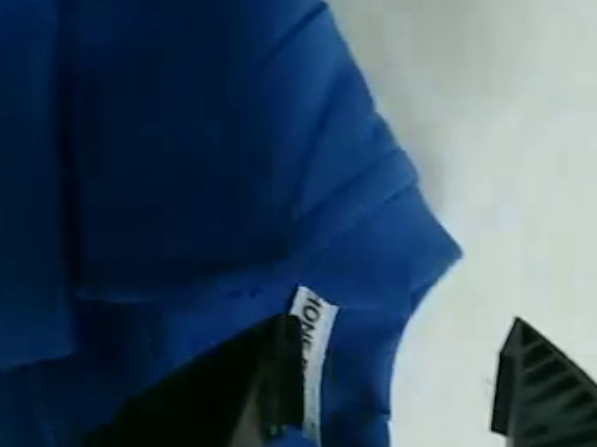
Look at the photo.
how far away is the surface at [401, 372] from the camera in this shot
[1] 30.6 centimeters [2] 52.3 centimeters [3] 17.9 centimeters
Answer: 3
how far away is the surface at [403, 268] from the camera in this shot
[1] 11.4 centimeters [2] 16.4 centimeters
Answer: 2
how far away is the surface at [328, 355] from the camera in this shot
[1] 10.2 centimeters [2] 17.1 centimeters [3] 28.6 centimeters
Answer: 2
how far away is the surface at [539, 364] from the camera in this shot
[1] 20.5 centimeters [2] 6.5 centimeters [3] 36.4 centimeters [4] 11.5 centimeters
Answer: 4
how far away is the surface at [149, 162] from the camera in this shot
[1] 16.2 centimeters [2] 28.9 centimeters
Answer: 1
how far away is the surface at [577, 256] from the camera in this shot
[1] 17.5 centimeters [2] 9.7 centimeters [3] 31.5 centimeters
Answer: 1
